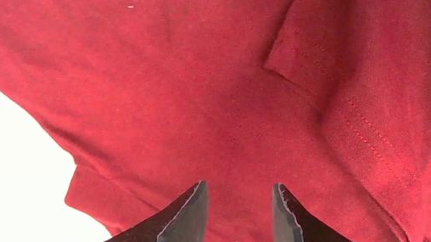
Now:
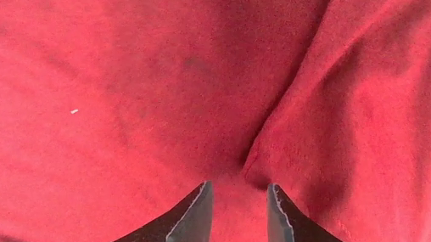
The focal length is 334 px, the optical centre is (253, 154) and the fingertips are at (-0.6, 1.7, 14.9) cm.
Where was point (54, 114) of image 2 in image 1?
[115, 9]
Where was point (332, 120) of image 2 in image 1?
[346, 11]
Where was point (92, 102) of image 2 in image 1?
out of view
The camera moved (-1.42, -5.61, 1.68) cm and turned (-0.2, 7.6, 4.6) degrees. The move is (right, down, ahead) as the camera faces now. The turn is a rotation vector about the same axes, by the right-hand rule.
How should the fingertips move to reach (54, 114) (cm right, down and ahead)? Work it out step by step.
Match in image 1: (115, 9)
Lens distortion: small
Without the rotation = (115, 9) rotated by (0.2, -7.6, -4.6) degrees = (47, 12)
Disparity in y = 12 - 114 = -102 px
Pixels from centre = 12 - 154 = -142 px
Depth = (focal length * move down - pixels from centre * move ahead) / disparity = (334 * (-5.61) - (-142) * 1.68) / (-102) = (-1873.74 - (-238.56)) / (-102) = -1635.18 / (-102) = 16.0 cm
Right of the camera = (x - centre x) * depth / focal length = (54 - 253) * 16.0 / 334 = -9.5 cm
Down from the camera = (y - centre y) * depth / focal length = (114 - 154) * 16.0 / 334 = -1.9 cm
From the fingertips = (right, down, depth) - fingertips = (-9.5, -1.9, 16.0) - (-0.6, 1.7, 14.9) = (-8.9, -3.6, 1.1) cm
Between the fingers? no
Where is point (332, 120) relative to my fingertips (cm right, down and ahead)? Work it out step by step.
Match in image 1: (346, 11)
Lens distortion: small
Without the rotation = (346, 11) rotated by (0.2, -7.6, -4.6) degrees = (288, 8)
Disparity in y = 8 - 120 = -112 px
Pixels from centre = 8 - 154 = -146 px
Depth = (focal length * move down - pixels from centre * move ahead) / disparity = (334 * (-5.61) - (-146) * 1.68) / (-112) = (-1873.74 - (-245.28)) / (-112) = -1628.46 / (-112) = 14.5 cm
Right of the camera = (x - centre x) * depth / focal length = (332 - 253) * 14.5 / 334 = 3.4 cm
Down from the camera = (y - centre y) * depth / focal length = (120 - 154) * 14.5 / 334 = -1.5 cm
From the fingertips = (right, down, depth) - fingertips = (3.4, -1.5, 14.5) - (-0.6, 1.7, 14.9) = (4.0, -3.2, -0.4) cm
Between the fingers? no
